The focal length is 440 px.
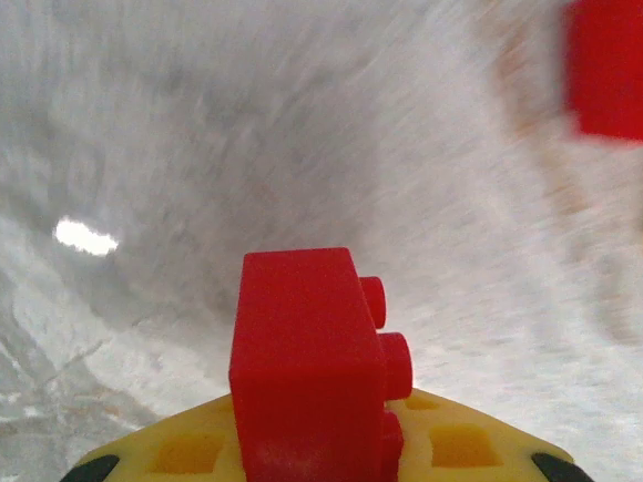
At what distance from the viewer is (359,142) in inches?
4.07

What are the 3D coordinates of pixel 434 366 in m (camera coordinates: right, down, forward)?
(0.033, 0.037, 0.128)

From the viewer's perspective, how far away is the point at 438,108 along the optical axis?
0.341ft

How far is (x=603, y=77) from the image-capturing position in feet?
0.317

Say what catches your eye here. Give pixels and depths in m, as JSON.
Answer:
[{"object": "red brick", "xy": [309, 368], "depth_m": 0.052}]

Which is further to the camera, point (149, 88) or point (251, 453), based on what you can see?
point (149, 88)

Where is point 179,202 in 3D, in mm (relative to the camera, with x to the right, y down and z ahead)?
(-33, -9, 101)

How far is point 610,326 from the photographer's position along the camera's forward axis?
0.135 meters

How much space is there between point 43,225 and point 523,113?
0.384ft

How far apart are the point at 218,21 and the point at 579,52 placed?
8.1 centimetres

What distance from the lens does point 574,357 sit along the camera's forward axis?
0.136 metres

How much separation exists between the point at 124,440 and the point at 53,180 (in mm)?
60

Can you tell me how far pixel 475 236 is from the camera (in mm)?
117

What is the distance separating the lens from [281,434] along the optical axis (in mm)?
55

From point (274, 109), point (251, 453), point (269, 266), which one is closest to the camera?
point (251, 453)

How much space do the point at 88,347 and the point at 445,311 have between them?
0.095 m

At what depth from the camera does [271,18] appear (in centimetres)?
9.2

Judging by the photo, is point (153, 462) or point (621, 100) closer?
point (153, 462)
